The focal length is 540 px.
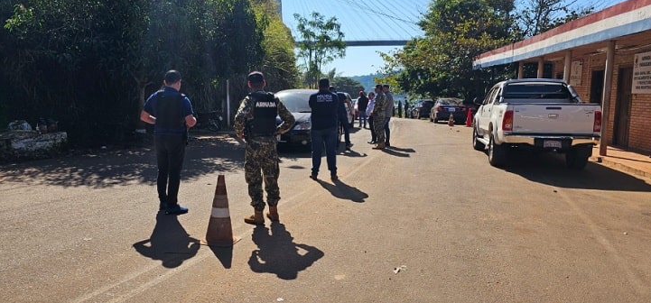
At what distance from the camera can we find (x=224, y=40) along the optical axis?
15.8 meters

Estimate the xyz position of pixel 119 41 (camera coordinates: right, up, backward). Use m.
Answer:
(-5.20, 2.79, -13.51)

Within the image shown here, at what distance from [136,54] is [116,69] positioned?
732 millimetres

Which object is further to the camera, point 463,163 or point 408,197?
point 463,163

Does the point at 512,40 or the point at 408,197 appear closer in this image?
the point at 408,197

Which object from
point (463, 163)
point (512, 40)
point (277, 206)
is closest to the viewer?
point (277, 206)

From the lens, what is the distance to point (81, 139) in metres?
14.1

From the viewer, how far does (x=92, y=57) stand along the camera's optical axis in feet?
45.1

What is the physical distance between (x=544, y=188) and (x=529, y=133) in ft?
5.24

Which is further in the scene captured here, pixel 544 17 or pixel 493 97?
pixel 544 17

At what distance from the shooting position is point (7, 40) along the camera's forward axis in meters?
13.4

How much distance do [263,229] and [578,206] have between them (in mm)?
4437

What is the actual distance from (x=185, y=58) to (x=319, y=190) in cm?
798

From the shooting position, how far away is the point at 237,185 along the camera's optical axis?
28.9 feet

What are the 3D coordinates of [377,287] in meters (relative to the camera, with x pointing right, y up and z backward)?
(0.42, -1.09, -4.32)

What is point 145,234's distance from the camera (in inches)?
225

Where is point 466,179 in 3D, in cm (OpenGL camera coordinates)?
(248, -50, -955)

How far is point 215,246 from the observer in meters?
5.32

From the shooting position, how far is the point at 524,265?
16.1 feet

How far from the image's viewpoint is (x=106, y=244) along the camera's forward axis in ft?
17.5

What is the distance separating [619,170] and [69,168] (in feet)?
35.9

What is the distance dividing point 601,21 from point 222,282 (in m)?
10.8

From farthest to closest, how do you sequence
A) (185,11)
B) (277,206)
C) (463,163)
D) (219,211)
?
(185,11) > (463,163) > (277,206) > (219,211)
